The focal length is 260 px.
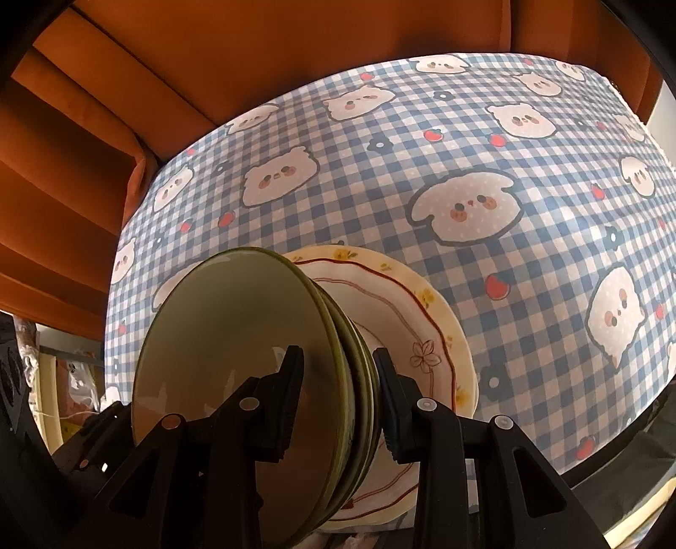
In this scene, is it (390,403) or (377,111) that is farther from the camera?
(377,111)

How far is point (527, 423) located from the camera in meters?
0.142

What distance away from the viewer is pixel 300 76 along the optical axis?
1.075ft

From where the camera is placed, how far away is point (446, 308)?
14.9cm

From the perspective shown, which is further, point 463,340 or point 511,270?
point 511,270

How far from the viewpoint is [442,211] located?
0.214 meters

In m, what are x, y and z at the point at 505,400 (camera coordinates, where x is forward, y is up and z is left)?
(0.154, -0.085, -0.130)

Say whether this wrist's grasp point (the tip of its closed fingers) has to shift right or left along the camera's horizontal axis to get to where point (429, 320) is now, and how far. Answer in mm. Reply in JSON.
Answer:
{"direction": "right", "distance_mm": 52}

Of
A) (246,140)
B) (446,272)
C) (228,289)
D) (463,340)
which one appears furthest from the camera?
(246,140)

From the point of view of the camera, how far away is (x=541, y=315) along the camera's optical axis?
0.534 feet

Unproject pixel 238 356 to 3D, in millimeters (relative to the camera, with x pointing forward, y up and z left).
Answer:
(131, -36, 53)

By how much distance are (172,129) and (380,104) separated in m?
0.360

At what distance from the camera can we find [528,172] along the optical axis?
199 mm

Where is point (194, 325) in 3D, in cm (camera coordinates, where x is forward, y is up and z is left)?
(12.1, -1.9, 7.4)

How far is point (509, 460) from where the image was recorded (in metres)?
0.048

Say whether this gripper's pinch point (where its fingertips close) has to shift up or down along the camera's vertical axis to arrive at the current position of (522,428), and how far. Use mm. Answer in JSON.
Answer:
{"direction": "down", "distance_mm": 72}

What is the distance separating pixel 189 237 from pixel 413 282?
0.942 ft

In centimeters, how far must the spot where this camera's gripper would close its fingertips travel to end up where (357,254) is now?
7.7

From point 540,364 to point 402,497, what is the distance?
0.471 feet

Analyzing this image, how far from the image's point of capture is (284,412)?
75 millimetres

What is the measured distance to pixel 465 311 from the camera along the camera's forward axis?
184 mm

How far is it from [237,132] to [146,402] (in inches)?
15.87

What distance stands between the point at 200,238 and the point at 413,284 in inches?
10.37

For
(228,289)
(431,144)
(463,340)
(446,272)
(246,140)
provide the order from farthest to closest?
(246,140) > (431,144) > (446,272) > (463,340) > (228,289)

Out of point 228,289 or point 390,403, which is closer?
point 390,403

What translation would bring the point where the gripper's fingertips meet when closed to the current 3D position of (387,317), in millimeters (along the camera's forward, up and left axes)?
(25, 19, -30)

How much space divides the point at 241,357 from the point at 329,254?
9.2 cm
